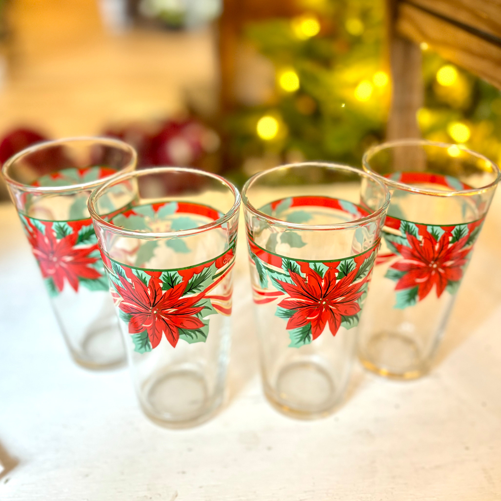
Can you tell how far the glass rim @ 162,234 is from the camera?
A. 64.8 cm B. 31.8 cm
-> B. 31.8 cm
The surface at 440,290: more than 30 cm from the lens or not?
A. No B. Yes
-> B. Yes
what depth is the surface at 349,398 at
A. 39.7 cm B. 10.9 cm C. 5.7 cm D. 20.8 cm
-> A. 39.7 cm
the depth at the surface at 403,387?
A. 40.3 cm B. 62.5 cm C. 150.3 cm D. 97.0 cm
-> A. 40.3 cm
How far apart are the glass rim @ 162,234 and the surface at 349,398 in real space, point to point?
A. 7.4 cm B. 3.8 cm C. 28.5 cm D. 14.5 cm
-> D. 14.5 cm
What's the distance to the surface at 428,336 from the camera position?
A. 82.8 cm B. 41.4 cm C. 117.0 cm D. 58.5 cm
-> B. 41.4 cm
